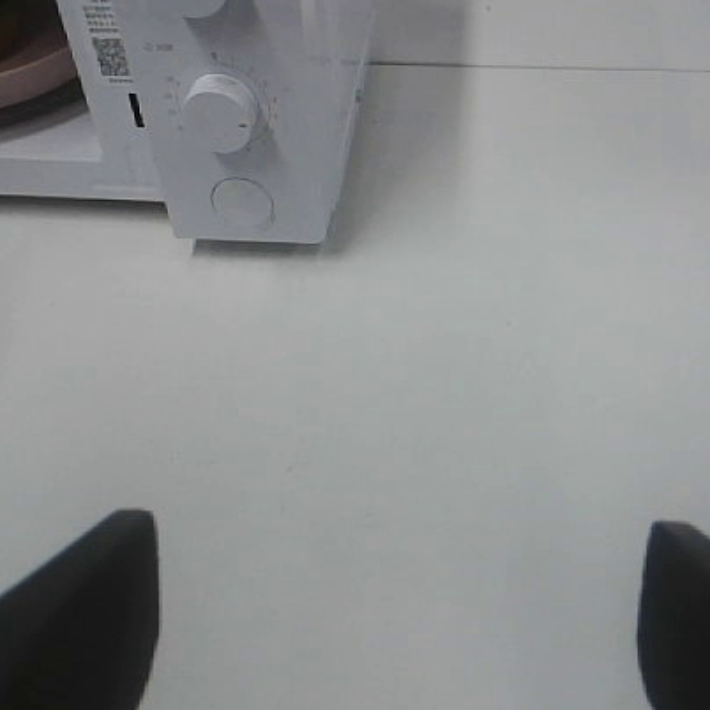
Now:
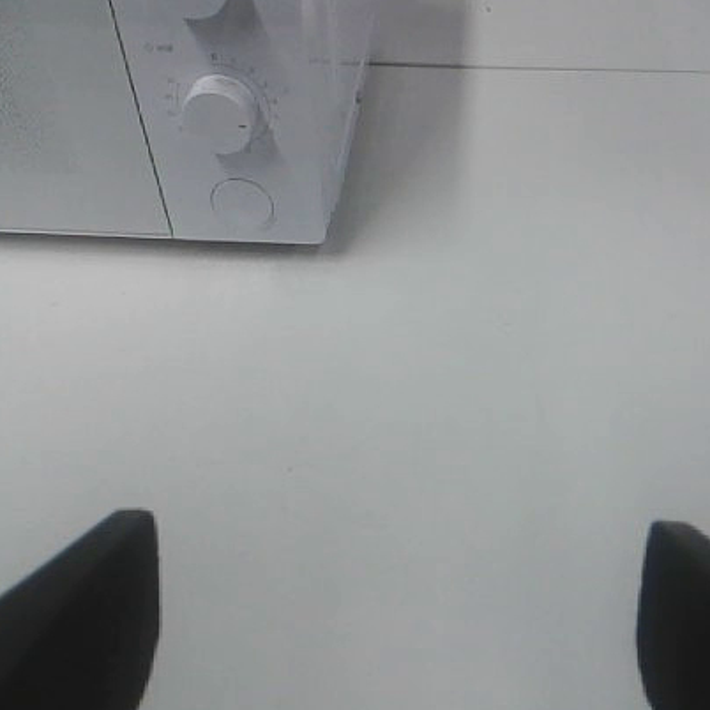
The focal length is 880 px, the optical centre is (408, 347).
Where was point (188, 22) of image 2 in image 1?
[188, 20]
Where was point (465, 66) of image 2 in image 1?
[466, 64]
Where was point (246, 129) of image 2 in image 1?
[246, 128]
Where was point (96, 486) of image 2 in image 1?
[96, 486]
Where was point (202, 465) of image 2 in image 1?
[202, 465]
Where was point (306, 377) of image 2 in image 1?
[306, 376]
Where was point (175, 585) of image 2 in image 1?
[175, 585]
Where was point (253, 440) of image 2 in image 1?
[253, 440]
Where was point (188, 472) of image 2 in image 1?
[188, 472]
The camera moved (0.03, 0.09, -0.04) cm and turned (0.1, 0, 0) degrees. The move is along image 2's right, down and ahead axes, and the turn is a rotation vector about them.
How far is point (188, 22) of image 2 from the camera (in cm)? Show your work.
Match in image 1: (188, 20)
Lens distortion: small
Without the rotation = (188, 20) rotated by (-0.1, 0, 0) degrees = (188, 22)
Disparity in x = 188 − 188 = 0 px, too small to triangulate
Estimated depth ≈ 43.0 cm
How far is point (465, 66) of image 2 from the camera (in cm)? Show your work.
Match in image 1: (466, 64)
Lens distortion: small
Without the rotation = (466, 64) rotated by (-0.1, 0, 0) degrees = (466, 66)
Disparity in x = 466 − 465 = 1 px, too small to triangulate
Estimated depth ≈ 68.3 cm
